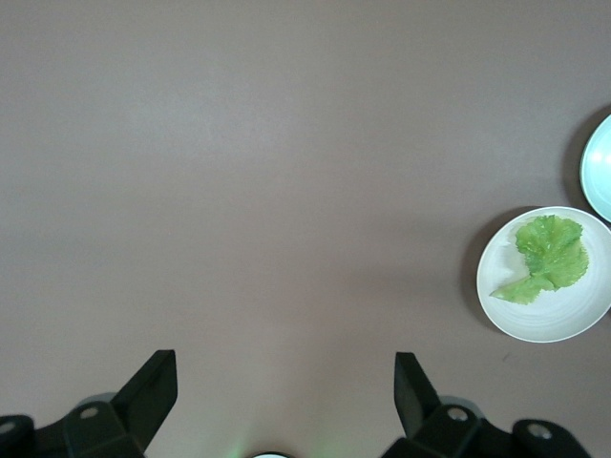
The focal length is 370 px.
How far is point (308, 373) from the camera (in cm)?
66.5
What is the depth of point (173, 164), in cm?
60.9
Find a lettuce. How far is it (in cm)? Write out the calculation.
Pixel: (550, 245)
Opposite edges: (530, 303), (564, 219)
Span in the image = √((564 − 530)² + (303 − 219)²) = 91 px
True span ≈ 14.5 cm
Depth = focal length × true span ÷ span in the image = 370 × 14.5 ÷ 91 = 59.0 cm
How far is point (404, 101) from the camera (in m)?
0.57
